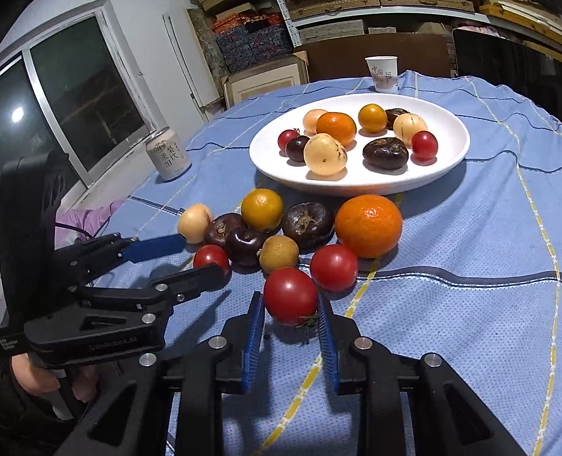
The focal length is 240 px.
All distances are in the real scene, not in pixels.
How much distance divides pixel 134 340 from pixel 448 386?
0.424 ft

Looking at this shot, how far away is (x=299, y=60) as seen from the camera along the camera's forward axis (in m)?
1.133

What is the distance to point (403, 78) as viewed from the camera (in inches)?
18.54

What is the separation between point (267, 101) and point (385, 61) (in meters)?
0.344

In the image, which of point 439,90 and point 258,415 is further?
point 439,90

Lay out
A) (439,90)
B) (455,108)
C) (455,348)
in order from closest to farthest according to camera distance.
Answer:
(455,348) → (455,108) → (439,90)

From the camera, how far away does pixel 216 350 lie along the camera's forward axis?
0.070m

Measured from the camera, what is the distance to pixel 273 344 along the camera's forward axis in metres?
0.132

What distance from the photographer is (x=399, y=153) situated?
0.617 ft

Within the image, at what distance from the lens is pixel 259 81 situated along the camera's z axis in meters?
1.322

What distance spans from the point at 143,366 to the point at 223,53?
1.950m

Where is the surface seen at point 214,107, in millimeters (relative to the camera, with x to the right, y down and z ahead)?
(-491, -891, 1518)

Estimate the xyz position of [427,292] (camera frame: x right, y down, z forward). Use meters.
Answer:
(0.089, 0.039, 0.118)

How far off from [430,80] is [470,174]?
479 millimetres

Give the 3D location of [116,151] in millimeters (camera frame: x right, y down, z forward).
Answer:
(-977, -463, 1086)

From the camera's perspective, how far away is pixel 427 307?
113 mm

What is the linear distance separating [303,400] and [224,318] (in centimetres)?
8.2

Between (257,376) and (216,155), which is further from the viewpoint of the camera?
(216,155)

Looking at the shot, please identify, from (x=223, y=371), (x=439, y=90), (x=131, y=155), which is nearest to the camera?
(x=223, y=371)

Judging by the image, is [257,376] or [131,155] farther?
[131,155]

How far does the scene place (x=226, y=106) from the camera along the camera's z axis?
1542mm

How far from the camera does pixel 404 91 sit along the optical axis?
406 mm

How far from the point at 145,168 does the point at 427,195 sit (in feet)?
4.771
